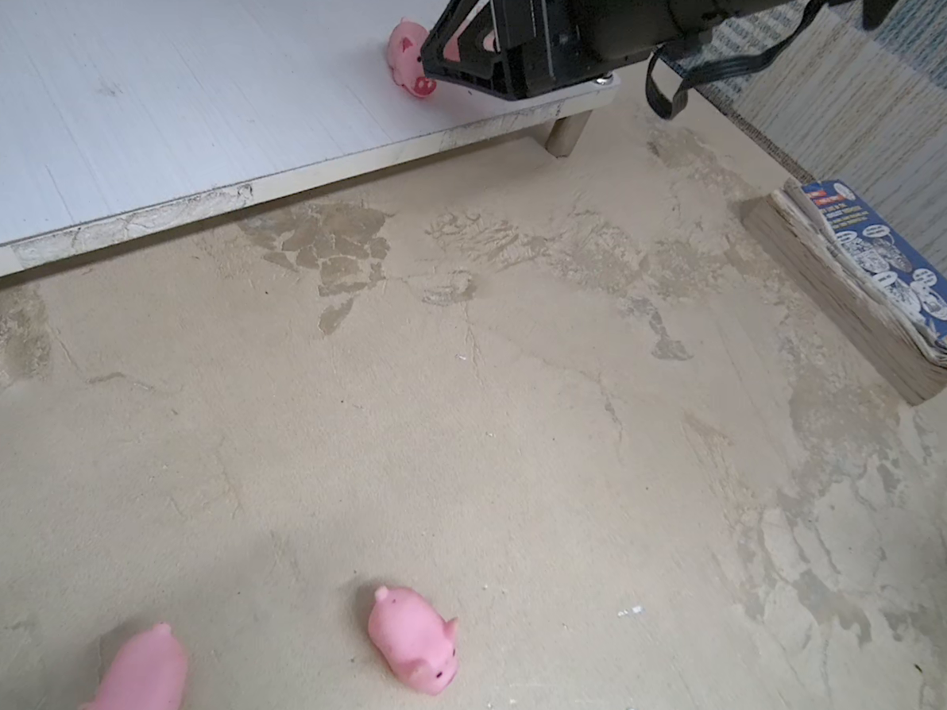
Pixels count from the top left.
Q: What is the true length of the pink pig @ 411,634, not its size in pixels?
A: Approx. 4.4 centimetres
